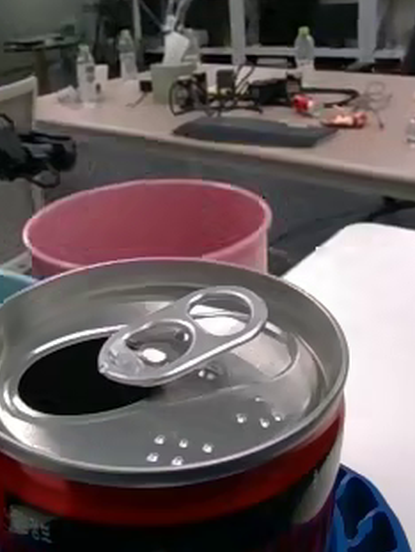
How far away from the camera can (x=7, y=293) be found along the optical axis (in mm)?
392

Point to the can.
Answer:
[153,487]

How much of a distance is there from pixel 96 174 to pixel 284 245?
1690 mm

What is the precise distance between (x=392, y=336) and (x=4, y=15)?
746.1 cm

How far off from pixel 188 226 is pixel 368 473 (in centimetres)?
23.8

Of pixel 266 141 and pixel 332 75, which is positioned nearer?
pixel 266 141

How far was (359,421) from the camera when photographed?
2.022 ft

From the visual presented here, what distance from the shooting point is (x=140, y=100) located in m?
2.47

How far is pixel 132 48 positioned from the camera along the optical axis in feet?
9.37

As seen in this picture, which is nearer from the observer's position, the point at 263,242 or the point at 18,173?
the point at 263,242

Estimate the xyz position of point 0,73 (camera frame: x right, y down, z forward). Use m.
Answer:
(-2.227, -2.183, 7.322)

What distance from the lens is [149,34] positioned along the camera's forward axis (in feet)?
24.37

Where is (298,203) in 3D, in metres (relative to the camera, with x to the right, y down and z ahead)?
(0.465, -0.377, 3.602)

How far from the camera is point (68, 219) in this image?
1.657ft

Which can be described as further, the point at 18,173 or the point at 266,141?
the point at 266,141

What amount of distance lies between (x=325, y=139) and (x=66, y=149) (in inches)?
45.45

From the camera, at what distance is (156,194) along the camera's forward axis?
53.3 cm

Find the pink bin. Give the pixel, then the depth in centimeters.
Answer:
(148, 226), 53.7 centimeters

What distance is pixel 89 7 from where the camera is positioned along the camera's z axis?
306.55 inches
